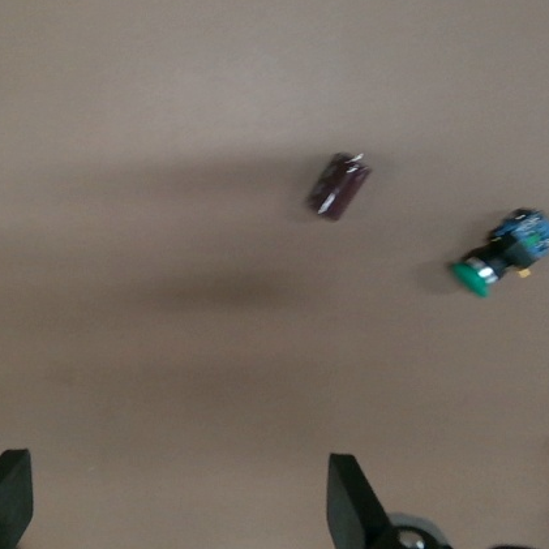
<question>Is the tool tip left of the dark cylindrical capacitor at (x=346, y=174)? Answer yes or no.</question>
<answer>Yes</answer>
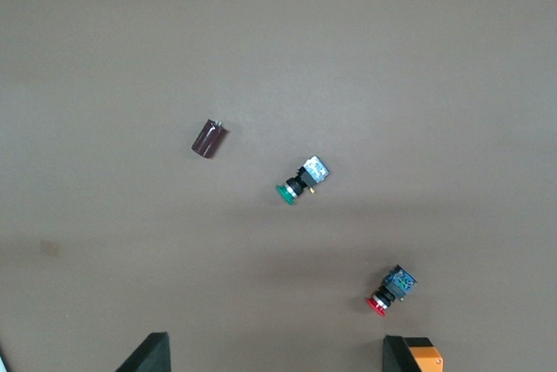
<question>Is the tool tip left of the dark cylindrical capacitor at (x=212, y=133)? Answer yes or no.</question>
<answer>No</answer>
